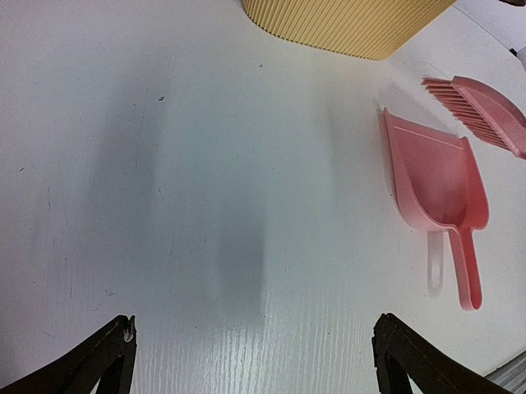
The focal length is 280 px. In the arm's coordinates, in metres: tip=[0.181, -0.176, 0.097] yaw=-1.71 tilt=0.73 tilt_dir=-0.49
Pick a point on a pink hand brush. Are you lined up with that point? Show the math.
Pink hand brush: at (485, 110)
Spot straight below the gripper: (214, 298)
Offset right in the picture ≈ 0.207 m
Offset up in the picture ≈ 0.139 m
Picture right, in the arm's axes = (cos(yaw), sin(yaw)) = (cos(-1.71), sin(-1.71)) = (-0.139, -0.990)
Picture up, in the arm's axes = (-sin(yaw), cos(yaw)) = (0.990, -0.139)
Move = offset right · picture right + offset up · picture up = 0.207 · (-0.139, -0.990) + 0.139 · (0.990, -0.139) = (0.109, -0.224) m
Target = tip + move = (0.181, -0.176) + (0.109, -0.224) = (0.290, -0.400) m
Distance to move = √(0.109² + (-0.224)²) = 0.249 m
Lined up (within 0.02 m)? 0.249 ≥ 0.02, so no
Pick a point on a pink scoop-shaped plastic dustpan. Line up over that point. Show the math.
Pink scoop-shaped plastic dustpan: at (436, 185)
Spot straight below the gripper: (214, 298)
Offset right in the picture ≈ 0.230 m
Offset up in the picture ≈ 0.095 m
Picture right, in the arm's axes = (cos(yaw), sin(yaw)) = (cos(-1.71), sin(-1.71)) = (-0.139, -0.990)
Picture up, in the arm's axes = (-sin(yaw), cos(yaw)) = (0.990, -0.139)
Move = offset right · picture right + offset up · picture up = 0.230 · (-0.139, -0.990) + 0.095 · (0.990, -0.139) = (0.062, -0.241) m
Target = tip + move = (0.181, -0.176) + (0.062, -0.241) = (0.243, -0.417) m
Distance to move = √(0.062² + (-0.241)²) = 0.249 m
Lined up before moving (within 0.02 m)? 0.249 ≥ 0.02, so no
